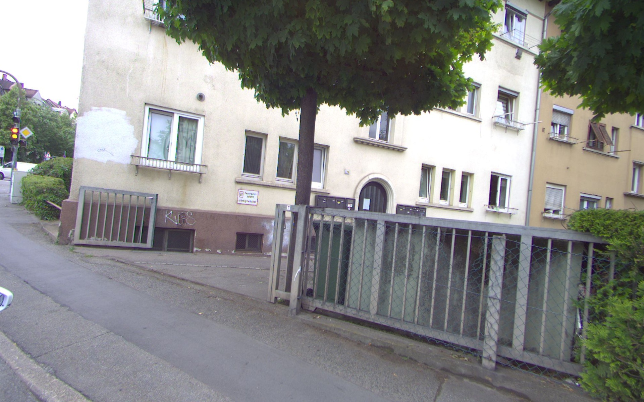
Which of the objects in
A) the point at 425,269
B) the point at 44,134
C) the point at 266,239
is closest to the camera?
the point at 425,269

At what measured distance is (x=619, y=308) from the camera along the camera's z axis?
2.40 m

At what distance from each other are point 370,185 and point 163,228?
217 inches

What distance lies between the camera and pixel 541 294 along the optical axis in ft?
9.36

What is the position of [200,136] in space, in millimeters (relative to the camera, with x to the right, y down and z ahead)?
(-2796, -1622, 7543)

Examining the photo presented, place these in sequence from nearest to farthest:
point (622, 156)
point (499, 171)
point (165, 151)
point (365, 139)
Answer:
point (165, 151) → point (365, 139) → point (499, 171) → point (622, 156)

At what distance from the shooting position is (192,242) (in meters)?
7.59

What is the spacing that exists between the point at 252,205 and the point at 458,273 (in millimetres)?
5776

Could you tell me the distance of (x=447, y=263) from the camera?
3235 mm

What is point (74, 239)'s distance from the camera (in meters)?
6.43

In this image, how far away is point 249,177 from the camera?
26.8ft

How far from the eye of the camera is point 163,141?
7.38 m

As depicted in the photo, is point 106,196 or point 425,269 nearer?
point 425,269

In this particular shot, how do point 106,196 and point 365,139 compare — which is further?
point 365,139

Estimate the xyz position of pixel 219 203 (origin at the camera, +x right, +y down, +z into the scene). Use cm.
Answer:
(-242, -16, 773)

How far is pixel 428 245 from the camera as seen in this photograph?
333 cm

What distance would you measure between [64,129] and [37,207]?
230 feet

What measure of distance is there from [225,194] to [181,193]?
3.10 ft

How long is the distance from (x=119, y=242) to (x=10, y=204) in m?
7.16

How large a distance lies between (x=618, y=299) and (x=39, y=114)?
74.0 m

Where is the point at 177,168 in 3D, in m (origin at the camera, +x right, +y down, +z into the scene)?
(-3.21, -0.89, 7.28)

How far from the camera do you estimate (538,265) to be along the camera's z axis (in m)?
2.87
